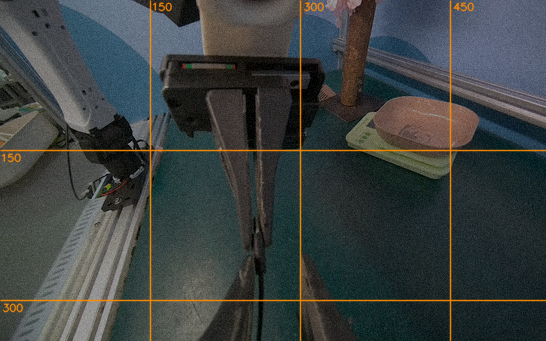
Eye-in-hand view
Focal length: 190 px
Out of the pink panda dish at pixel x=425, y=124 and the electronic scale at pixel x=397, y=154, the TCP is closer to the electronic scale.
